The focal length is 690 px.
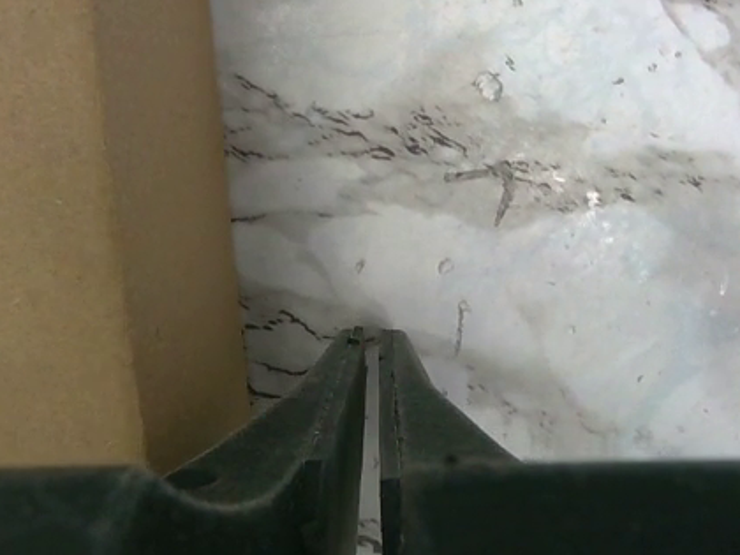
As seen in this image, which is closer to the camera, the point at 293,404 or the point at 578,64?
the point at 293,404

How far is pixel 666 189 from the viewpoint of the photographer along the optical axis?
14.8cm

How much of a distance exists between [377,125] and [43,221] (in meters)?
0.07

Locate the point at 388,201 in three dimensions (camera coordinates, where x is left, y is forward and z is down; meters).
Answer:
(-0.004, 0.150, -0.017)

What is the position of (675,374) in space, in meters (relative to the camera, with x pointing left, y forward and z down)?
(-0.071, 0.157, 0.022)

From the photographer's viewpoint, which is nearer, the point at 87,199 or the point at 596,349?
the point at 87,199

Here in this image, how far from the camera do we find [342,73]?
144 millimetres

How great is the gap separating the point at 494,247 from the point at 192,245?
64mm

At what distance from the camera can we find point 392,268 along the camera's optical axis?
15.3 cm

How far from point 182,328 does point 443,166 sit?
2.49 inches

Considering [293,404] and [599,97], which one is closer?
[293,404]

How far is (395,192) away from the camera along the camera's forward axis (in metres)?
0.15

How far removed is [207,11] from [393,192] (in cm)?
5.3

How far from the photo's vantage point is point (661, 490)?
0.03 meters

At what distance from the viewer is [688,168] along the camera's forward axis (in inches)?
5.78

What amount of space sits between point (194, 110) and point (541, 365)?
0.305ft

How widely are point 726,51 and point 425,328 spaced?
0.09 metres

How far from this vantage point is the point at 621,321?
0.508 ft

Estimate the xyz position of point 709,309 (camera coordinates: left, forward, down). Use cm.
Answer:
(-7.7, 15.4, 0.7)

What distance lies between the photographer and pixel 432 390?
106 millimetres

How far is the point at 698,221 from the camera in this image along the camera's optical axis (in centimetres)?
14.9
